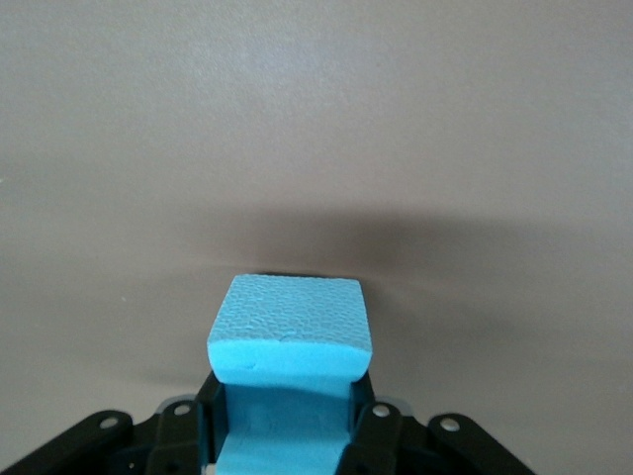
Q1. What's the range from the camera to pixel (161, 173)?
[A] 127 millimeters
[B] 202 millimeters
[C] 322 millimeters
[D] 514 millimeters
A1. [B]

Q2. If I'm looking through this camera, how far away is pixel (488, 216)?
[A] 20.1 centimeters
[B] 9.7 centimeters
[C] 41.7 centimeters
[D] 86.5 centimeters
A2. [A]

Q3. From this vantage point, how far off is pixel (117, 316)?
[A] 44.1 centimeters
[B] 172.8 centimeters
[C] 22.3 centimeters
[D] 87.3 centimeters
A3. [C]

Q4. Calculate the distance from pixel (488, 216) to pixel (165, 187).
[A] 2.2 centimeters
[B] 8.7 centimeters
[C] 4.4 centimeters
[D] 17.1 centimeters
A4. [D]

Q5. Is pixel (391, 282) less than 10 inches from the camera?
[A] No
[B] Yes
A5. [B]

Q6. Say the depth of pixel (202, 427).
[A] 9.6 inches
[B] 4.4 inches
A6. [B]

